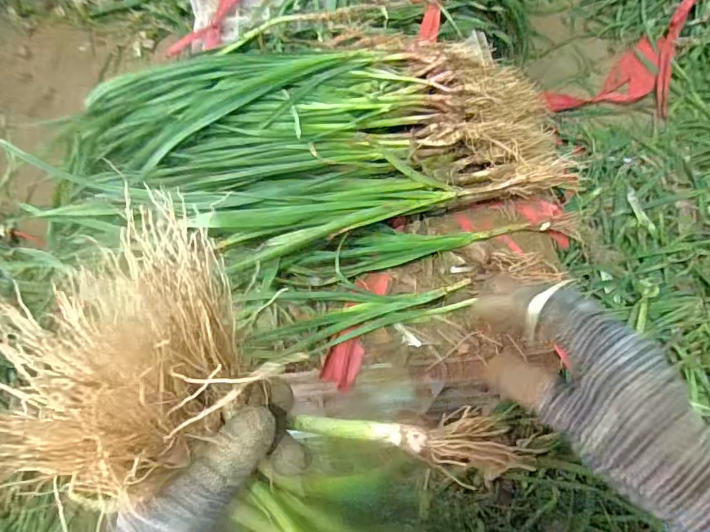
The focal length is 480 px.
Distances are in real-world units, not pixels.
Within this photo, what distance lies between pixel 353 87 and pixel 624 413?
1.395 feet

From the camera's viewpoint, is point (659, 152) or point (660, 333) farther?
point (659, 152)

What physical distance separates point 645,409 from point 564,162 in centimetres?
34.5

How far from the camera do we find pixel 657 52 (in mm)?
1085

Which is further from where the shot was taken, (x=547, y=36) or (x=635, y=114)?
(x=547, y=36)

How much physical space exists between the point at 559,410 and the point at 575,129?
2.967ft

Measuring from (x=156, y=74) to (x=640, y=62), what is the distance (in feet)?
3.48

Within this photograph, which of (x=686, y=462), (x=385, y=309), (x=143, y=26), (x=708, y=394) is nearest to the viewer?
(x=686, y=462)

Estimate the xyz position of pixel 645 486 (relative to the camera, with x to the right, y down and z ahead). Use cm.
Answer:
(13.3, 10.1, 21.9)

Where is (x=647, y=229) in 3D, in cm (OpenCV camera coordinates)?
(47.4, -6.0, 77.8)

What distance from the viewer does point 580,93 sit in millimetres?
1054

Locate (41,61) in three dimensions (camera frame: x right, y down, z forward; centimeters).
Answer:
(-73.6, -48.1, 112.6)

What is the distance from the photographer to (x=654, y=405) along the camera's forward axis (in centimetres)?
22.4

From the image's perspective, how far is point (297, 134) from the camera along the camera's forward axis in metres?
0.52

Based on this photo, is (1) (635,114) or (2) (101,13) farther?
(2) (101,13)

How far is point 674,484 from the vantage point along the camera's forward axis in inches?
8.48

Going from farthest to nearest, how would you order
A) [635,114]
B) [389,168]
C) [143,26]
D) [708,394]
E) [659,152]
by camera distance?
[143,26] → [635,114] → [659,152] → [708,394] → [389,168]

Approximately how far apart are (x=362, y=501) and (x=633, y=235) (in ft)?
2.21

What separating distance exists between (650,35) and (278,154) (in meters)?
1.05

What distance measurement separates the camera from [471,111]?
1.798ft

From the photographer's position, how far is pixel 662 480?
217mm

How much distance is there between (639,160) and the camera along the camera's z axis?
0.91m

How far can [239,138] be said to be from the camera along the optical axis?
52.3 centimetres
